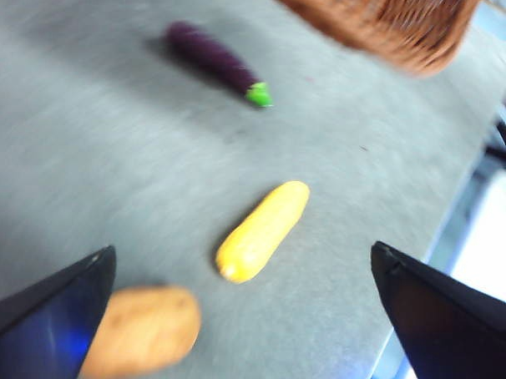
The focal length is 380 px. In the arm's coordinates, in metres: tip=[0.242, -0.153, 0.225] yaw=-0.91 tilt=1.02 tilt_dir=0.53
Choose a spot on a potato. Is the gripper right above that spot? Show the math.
Potato: at (149, 329)
Where the gripper would land: (189, 375)
Gap right in the picture ≈ -0.035 m
Gap up in the picture ≈ 0.017 m
Picture right, in the arm's axes = (cos(yaw), sin(yaw)) = (cos(-0.91), sin(-0.91)) = (0.614, -0.790)
Picture up, in the arm's axes = (-sin(yaw), cos(yaw)) = (0.790, 0.614)
Move = gap right × picture right + gap up × picture up = -0.035 × (0.614, -0.790) + 0.017 × (0.790, 0.614) = (-0.008, 0.038) m
Goal = tip + move = (0.242, -0.153) + (-0.008, 0.038) = (0.234, -0.115) m
Length of the move = √((-0.008)² + 0.038²) = 0.039 m
Lined up (within 0.02 m)? 0.039 ≥ 0.02, so no
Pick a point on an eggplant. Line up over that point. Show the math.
Eggplant: at (187, 40)
Where the gripper would land: (189, 375)
Gap right in the picture ≈ -0.039 m
Gap up in the picture ≈ 0.380 m
Picture right, in the arm's axes = (cos(yaw), sin(yaw)) = (cos(-0.91), sin(-0.91)) = (0.614, -0.790)
Picture up, in the arm's axes = (-sin(yaw), cos(yaw)) = (0.790, 0.614)
Move = gap right × picture right + gap up × picture up = -0.039 × (0.614, -0.790) + 0.380 × (0.790, 0.614) = (0.276, 0.264) m
Goal = tip + move = (0.242, -0.153) + (0.276, 0.264) = (0.518, 0.111) m
Length of the move = √(0.276² + 0.264²) = 0.382 m
Lined up to begin with (within 0.02 m)? 0.382 ≥ 0.02, so no
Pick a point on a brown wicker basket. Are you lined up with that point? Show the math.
Brown wicker basket: at (410, 22)
Where the gripper would land: (189, 375)
Gap right in the picture ≈ 0.147 m
Gap up in the picture ≈ 0.240 m
Picture right, in the arm's axes = (cos(yaw), sin(yaw)) = (cos(-0.91), sin(-0.91)) = (0.614, -0.790)
Picture up, in the arm's axes = (-sin(yaw), cos(yaw)) = (0.790, 0.614)
Move = gap right × picture right + gap up × picture up = 0.147 × (0.614, -0.790) + 0.240 × (0.790, 0.614) = (0.280, 0.031) m
Goal = tip + move = (0.242, -0.153) + (0.280, 0.031) = (0.522, -0.122) m
Length of the move = √(0.280² + 0.031²) = 0.282 m
Lined up (within 0.02 m)? 0.282 ≥ 0.02, so no
